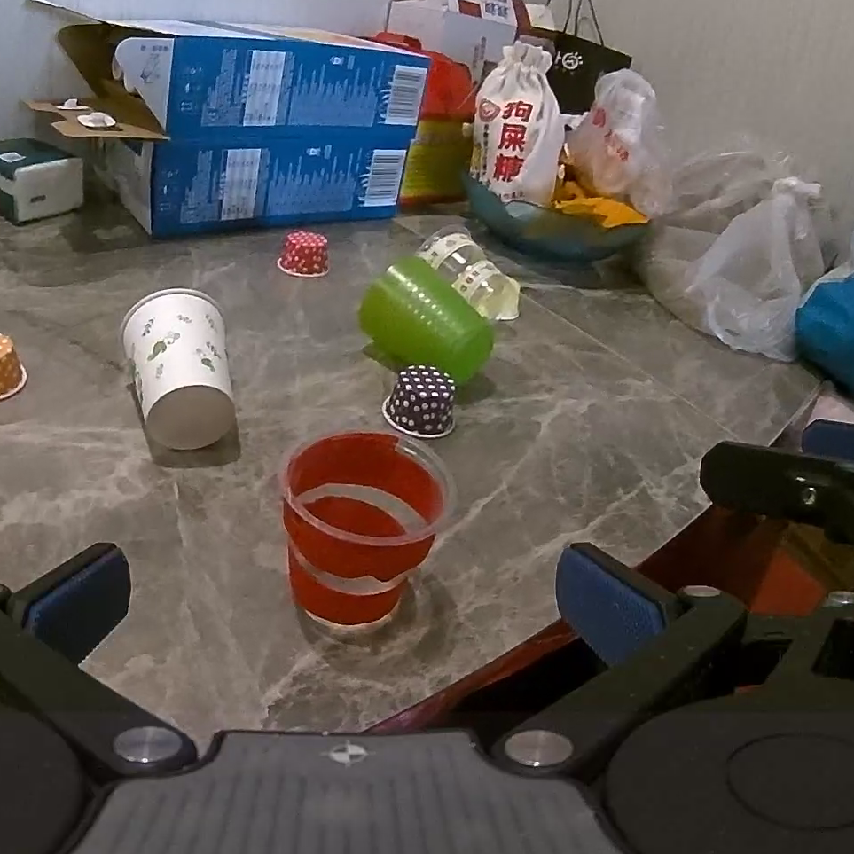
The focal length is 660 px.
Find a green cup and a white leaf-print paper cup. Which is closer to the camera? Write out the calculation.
Green cup: pixel (412, 315), depth ≈ 46.0 cm
White leaf-print paper cup: pixel (171, 334), depth ≈ 37.2 cm
Comparison: 37.2 < 46.0
Closer to the camera: white leaf-print paper cup
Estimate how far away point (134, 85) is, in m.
0.52
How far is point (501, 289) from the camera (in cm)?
56.0
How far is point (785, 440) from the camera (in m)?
0.54
